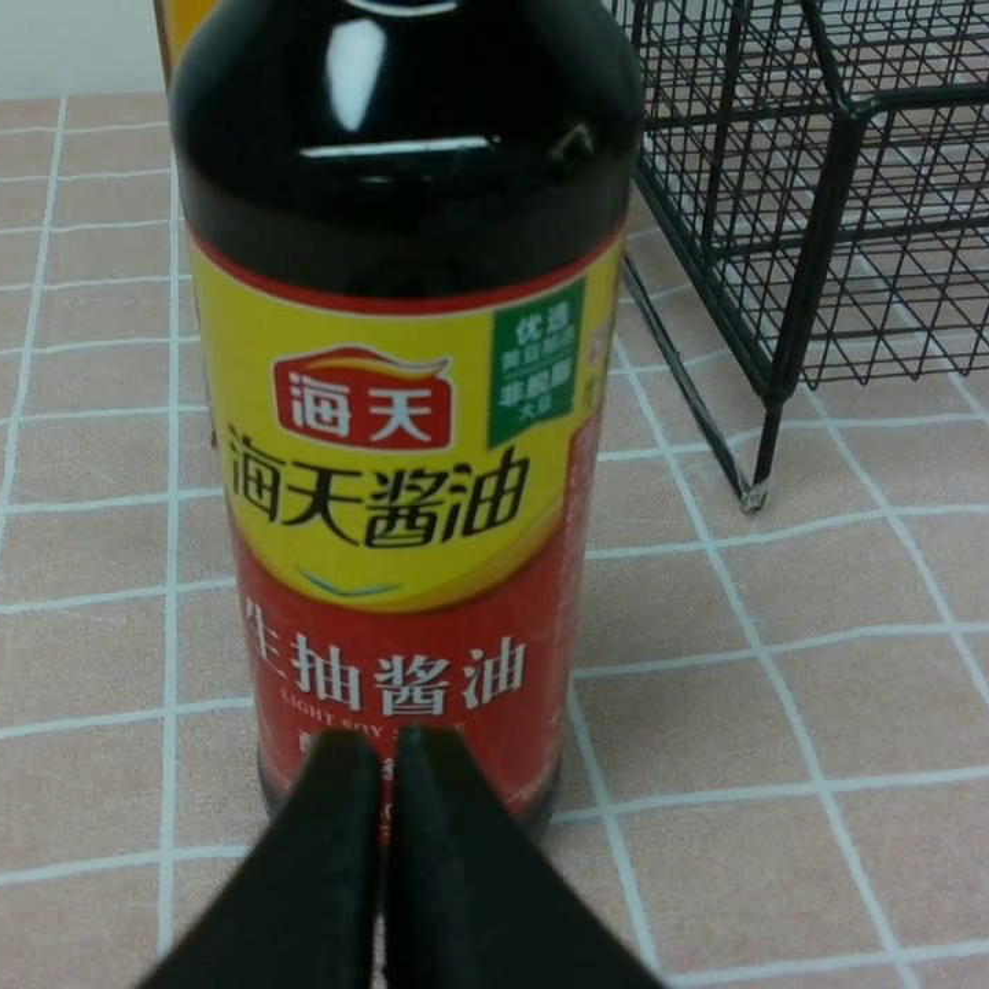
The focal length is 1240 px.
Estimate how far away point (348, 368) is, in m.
0.16
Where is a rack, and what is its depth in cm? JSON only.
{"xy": [937, 166], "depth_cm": 48.5}
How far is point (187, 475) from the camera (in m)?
0.36
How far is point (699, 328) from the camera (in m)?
0.41
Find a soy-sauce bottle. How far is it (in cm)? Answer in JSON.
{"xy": [405, 132], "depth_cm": 14.6}
